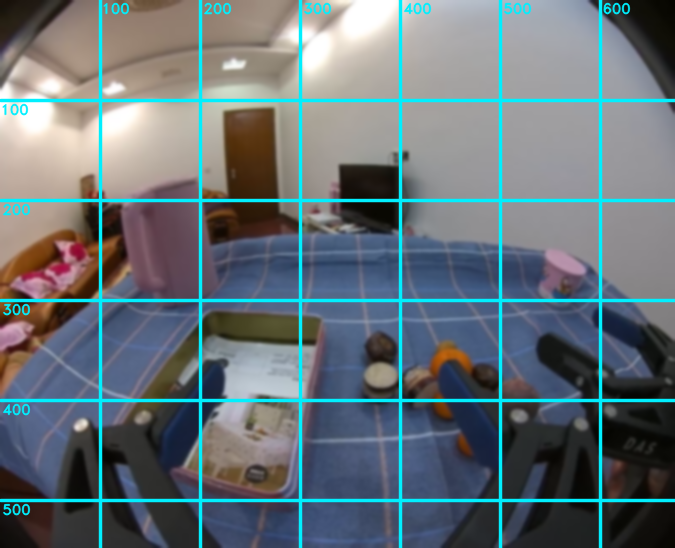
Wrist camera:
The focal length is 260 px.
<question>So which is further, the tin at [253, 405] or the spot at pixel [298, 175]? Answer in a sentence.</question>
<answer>The spot at pixel [298, 175] is deeper.</answer>
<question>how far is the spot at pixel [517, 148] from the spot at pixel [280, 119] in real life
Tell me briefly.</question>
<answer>Best guess: 12.9 feet.</answer>
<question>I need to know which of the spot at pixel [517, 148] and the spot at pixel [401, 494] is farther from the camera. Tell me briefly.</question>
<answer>Farther: the spot at pixel [517, 148]</answer>
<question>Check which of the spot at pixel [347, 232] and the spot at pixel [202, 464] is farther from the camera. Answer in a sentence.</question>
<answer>The spot at pixel [347, 232], it's more distant.</answer>
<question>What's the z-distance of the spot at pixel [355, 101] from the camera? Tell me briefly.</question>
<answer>Approximately 6.1 feet.</answer>
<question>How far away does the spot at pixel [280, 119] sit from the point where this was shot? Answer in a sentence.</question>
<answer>It's roughly 11.9 feet from the lens.</answer>
